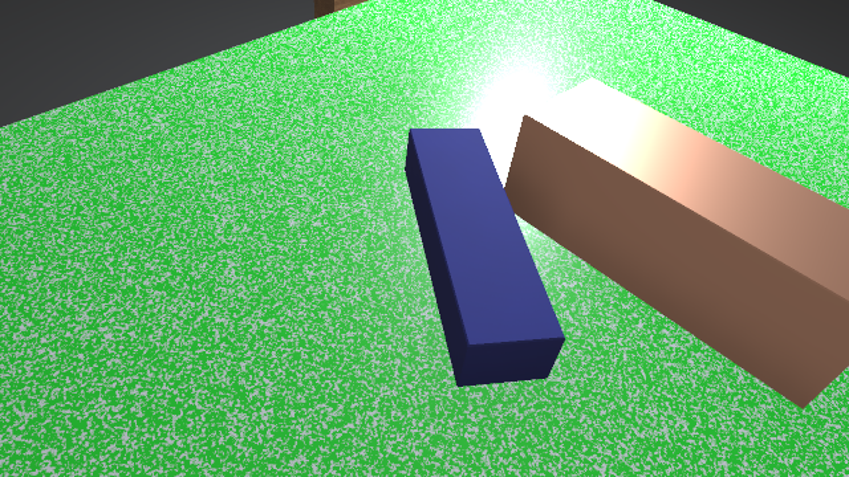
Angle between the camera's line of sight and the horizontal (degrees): 44
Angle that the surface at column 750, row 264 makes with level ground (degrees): 90
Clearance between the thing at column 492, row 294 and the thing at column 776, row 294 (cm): 1.1
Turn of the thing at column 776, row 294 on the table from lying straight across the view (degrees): 44
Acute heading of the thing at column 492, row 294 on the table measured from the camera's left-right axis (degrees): 80
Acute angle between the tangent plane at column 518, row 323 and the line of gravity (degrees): 90
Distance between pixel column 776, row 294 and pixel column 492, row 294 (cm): 14.4
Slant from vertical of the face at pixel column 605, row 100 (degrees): 90
